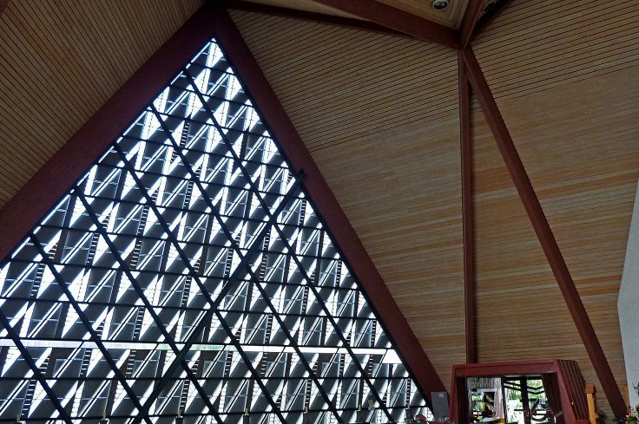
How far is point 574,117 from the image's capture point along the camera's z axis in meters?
13.4

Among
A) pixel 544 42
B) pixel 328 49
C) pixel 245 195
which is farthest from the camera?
pixel 245 195

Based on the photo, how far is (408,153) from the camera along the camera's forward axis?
52.2ft

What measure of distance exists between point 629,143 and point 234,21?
32.9 feet

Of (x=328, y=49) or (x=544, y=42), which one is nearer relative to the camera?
(x=544, y=42)

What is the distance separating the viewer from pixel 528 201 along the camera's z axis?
14.3 meters

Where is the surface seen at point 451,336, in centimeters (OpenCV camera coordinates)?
(384, 365, 1816)

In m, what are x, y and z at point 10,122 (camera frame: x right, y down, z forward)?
(-6.03, -1.75, 11.84)

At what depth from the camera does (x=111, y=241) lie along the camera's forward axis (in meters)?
15.3

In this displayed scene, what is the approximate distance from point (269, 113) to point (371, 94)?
3476 mm

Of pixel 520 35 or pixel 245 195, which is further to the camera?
pixel 245 195

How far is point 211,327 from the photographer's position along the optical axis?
16.7 metres

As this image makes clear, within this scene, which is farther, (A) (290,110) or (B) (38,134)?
(A) (290,110)

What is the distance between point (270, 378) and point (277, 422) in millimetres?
1263

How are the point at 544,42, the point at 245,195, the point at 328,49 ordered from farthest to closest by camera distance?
the point at 245,195
the point at 328,49
the point at 544,42

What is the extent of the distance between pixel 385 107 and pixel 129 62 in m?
6.33

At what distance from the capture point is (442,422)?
1661cm

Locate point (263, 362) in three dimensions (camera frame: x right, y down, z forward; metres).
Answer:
(-1.61, 4.30, 17.52)

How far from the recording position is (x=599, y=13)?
12072 mm

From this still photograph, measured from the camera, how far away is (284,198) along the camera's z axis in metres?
18.5

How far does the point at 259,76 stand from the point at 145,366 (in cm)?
841

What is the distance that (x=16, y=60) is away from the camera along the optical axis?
11.0 m

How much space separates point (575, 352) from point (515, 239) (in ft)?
12.5
